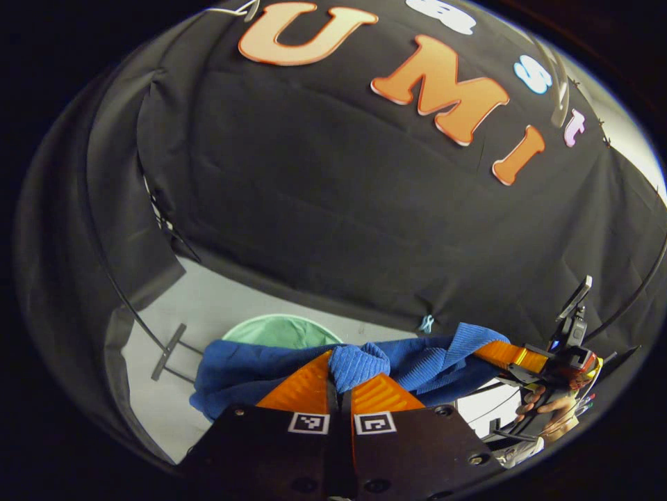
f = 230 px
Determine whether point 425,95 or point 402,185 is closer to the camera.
point 425,95
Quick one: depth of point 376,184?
~54.5 cm
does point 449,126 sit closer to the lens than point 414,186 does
yes
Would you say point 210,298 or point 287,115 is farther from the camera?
point 210,298
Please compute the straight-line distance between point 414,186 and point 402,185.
~3.2 cm
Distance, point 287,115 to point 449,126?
~38.4 cm
